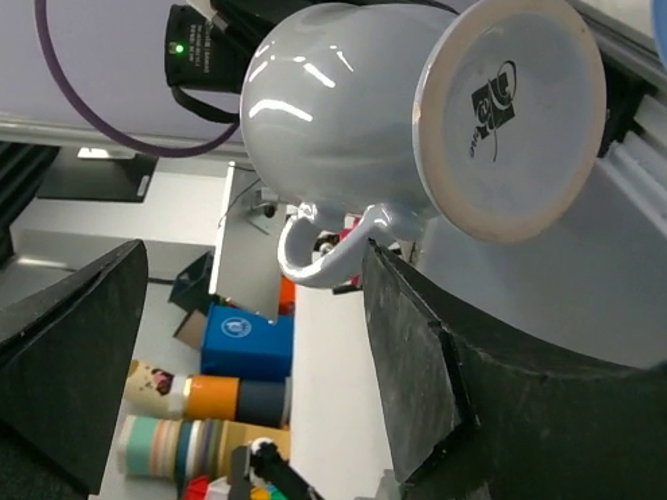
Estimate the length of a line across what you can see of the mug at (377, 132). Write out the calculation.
Physical size ≈ 11.6 cm
Edge pixels: (253, 163), (603, 78)
Size in the image = √((603 − 253)² + (163 − 78)²) = 360 px
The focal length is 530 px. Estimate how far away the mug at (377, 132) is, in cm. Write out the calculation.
Depth = focal length × physical size / size in the image = 530 × 11.6 / 360 = 17.1 cm
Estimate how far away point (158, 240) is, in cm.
353.4
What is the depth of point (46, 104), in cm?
86.5
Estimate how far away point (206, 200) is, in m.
3.849
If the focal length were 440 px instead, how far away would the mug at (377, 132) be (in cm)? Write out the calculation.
Depth = focal length × physical size / size in the image = 440 × 11.6 / 360 = 14.2 cm
